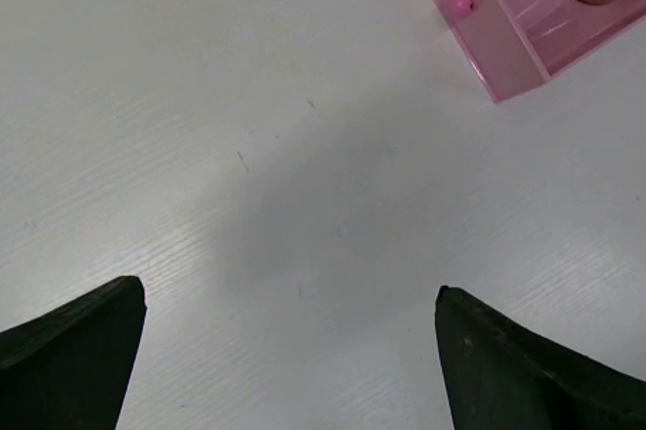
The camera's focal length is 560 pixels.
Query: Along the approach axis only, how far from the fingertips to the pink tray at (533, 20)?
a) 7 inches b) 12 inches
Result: b
